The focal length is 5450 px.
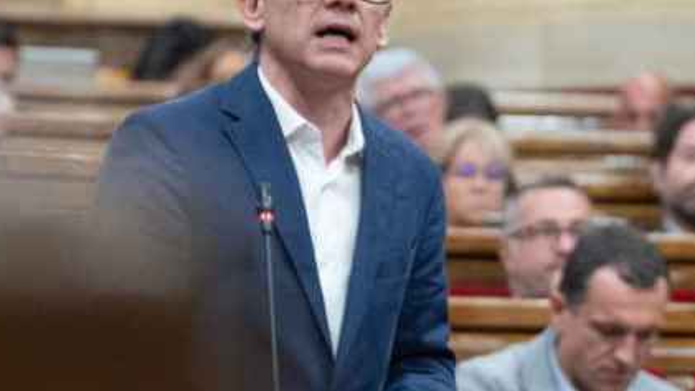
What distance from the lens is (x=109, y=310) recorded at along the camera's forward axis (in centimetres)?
114

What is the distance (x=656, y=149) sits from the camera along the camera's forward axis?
14.1 metres

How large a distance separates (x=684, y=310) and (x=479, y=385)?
1.83 metres

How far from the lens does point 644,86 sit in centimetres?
1751

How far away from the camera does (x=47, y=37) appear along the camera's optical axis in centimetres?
2077

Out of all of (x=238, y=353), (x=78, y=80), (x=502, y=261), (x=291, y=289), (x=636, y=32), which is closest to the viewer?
(x=238, y=353)

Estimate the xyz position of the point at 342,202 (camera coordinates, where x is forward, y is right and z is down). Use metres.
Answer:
(6.55, -0.01, 0.01)

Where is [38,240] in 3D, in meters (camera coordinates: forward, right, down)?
(1.12, -0.06, 0.01)

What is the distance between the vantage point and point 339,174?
21.5 ft

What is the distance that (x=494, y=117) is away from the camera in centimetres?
1574

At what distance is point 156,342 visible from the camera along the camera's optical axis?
1153mm

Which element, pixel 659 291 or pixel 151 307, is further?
pixel 659 291

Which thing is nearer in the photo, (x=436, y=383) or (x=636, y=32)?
(x=436, y=383)

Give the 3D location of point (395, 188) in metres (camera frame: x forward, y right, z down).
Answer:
(6.54, 0.06, -0.01)

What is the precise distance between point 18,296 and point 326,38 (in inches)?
209

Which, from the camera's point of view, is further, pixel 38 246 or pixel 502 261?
pixel 502 261

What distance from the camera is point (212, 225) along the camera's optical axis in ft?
6.89

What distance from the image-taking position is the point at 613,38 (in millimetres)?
21778

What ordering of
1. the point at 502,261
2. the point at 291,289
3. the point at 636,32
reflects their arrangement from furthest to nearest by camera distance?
1. the point at 636,32
2. the point at 502,261
3. the point at 291,289

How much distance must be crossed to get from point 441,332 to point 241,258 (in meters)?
4.95

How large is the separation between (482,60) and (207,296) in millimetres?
20653

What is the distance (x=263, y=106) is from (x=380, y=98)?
6919mm

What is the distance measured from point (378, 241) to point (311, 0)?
295mm
